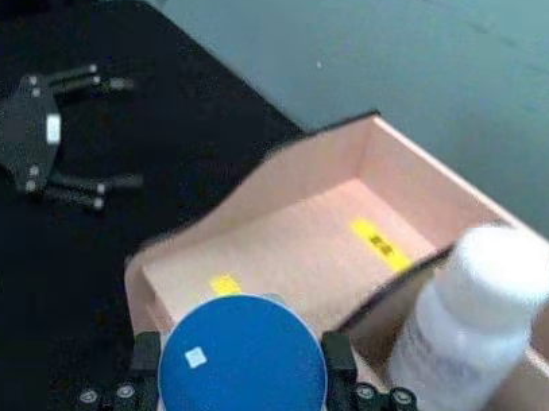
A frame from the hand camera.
From the lens, the bottle at pixel (468, 313) is about 0.21 meters away.
For the spot at pixel (337, 64) versus the jar at pixel (244, 380), closer to the camera is the jar at pixel (244, 380).
The depth of the spot at pixel (522, 248) is 0.21 meters.
The nearer to the camera, of the spot at pixel (533, 101) and the spot at pixel (263, 42), is the spot at pixel (533, 101).
The camera is separated from the spot at pixel (207, 43) by 0.70 meters.
The bottle at pixel (468, 313) and the spot at pixel (263, 42) sit about 0.45 meters from each other.
